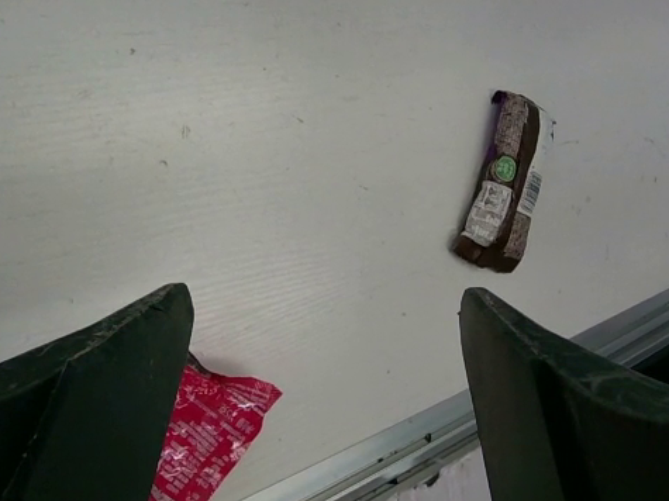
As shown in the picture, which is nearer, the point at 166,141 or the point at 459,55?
the point at 166,141

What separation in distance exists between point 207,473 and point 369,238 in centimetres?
16.0

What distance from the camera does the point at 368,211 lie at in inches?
13.43

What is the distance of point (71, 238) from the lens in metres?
0.259

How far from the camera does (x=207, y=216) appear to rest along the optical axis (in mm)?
291

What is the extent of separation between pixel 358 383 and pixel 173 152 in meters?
0.176

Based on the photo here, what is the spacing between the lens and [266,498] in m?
0.325

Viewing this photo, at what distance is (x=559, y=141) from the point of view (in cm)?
42.6

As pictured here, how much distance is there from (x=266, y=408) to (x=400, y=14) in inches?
9.82

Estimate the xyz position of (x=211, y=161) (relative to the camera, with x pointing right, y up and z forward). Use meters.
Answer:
(-0.064, 0.047, 0.290)

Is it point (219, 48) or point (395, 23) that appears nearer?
point (219, 48)

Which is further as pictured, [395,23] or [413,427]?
[413,427]

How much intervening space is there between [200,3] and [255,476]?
0.846 feet

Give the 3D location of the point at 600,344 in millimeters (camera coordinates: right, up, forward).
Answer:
(229, -80, 471)

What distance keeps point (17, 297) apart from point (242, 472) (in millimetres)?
150

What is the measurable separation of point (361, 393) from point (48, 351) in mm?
269

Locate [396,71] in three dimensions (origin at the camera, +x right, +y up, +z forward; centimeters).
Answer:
(3.9, 11.3, 34.5)

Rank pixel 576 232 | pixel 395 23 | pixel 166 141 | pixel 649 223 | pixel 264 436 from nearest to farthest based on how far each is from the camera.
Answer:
pixel 166 141 → pixel 264 436 → pixel 395 23 → pixel 576 232 → pixel 649 223

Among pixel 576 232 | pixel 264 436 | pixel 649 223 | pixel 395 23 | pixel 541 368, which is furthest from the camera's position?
pixel 649 223

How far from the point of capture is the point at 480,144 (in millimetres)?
385

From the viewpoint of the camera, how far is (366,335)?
0.346 m

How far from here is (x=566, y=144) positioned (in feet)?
1.414

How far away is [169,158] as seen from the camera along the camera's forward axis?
279 millimetres
